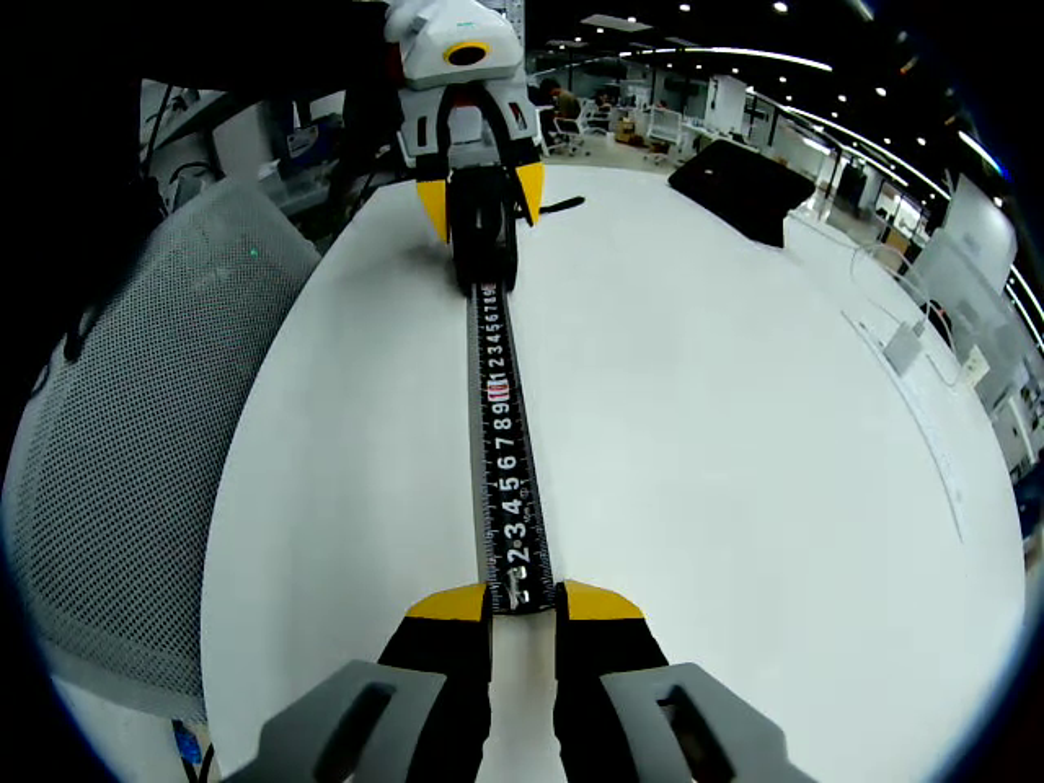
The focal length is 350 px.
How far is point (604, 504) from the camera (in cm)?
14.6
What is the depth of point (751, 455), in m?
0.156
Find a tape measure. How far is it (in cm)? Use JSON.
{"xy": [519, 579], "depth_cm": 11.5}
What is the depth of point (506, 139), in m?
0.189
